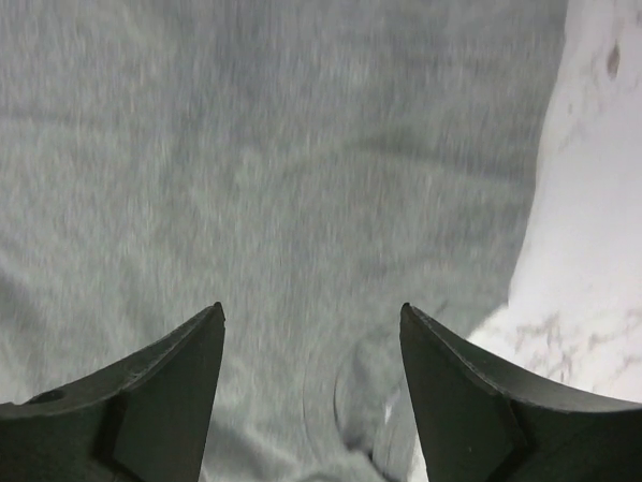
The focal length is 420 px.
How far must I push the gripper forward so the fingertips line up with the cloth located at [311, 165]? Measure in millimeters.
100 millimeters
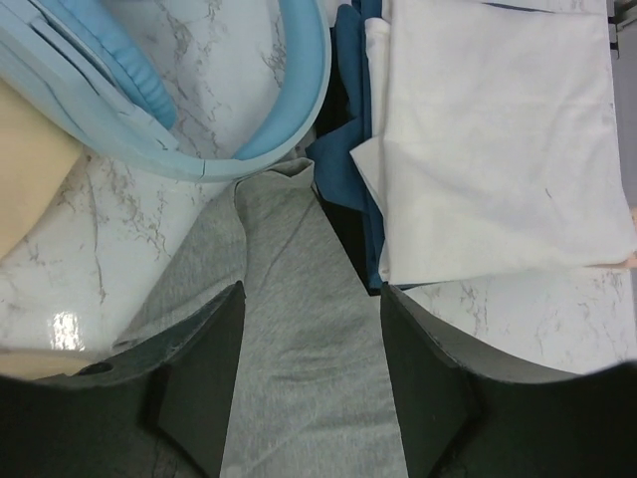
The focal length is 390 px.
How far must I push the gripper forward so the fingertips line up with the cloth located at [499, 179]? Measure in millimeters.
138 millimeters
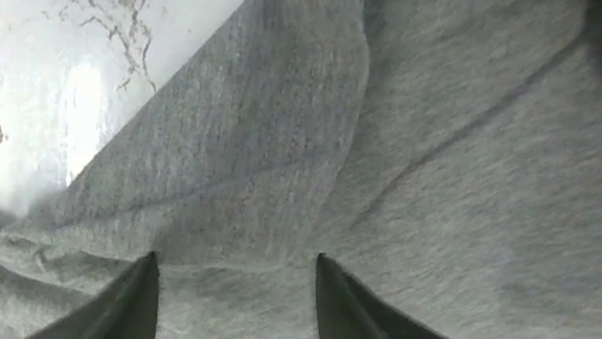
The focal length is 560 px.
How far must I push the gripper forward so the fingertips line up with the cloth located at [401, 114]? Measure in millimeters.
39 millimeters
